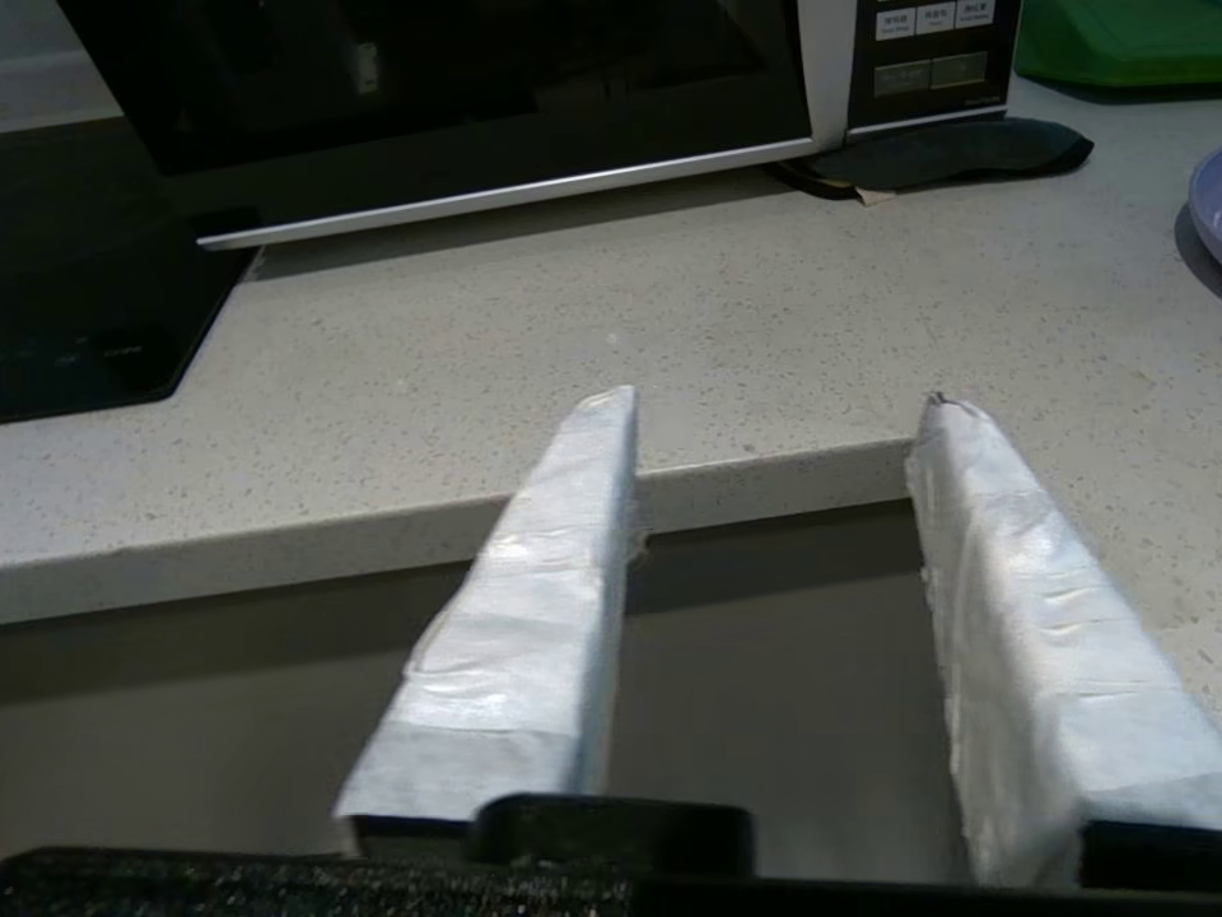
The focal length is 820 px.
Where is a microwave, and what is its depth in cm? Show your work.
Pixel: (334, 116)
Endpoints: (131, 124), (920, 124)
Size in the image = 920 - 131 = 789 px
Physical size: about 43.2 cm
Depth = focal length * physical size / size in the image = 820 * 43.2 / 789 = 44.9 cm
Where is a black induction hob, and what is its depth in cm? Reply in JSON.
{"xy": [23, 339], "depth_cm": 49.4}
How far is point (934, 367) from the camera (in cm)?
36.8
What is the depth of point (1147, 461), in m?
0.318
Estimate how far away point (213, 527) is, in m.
0.363
